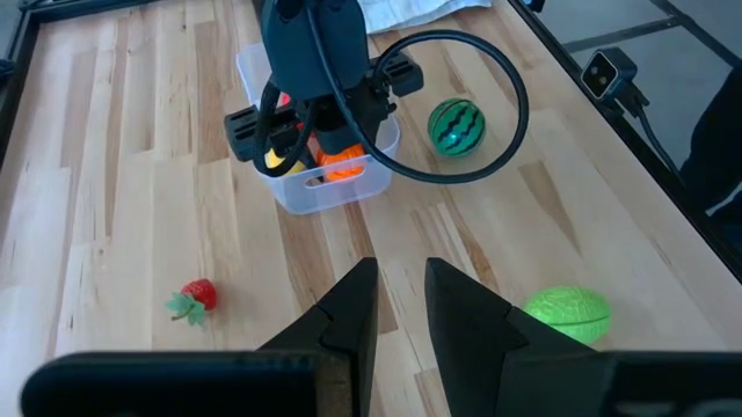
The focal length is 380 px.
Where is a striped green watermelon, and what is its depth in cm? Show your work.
Location: (457, 123)
Edge pixels: (428, 127), (485, 127)
Apparent size = 485 − 428 = 57 px
Physical size ≈ 6.0 cm
Distance from the camera = focal length × physical size / apparent size = 380 × 6.0 / 57 = 40.0 cm
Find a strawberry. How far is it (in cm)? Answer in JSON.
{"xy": [191, 301], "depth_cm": 33.1}
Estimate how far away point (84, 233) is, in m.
0.406
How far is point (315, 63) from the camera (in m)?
0.233
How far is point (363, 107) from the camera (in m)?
0.282
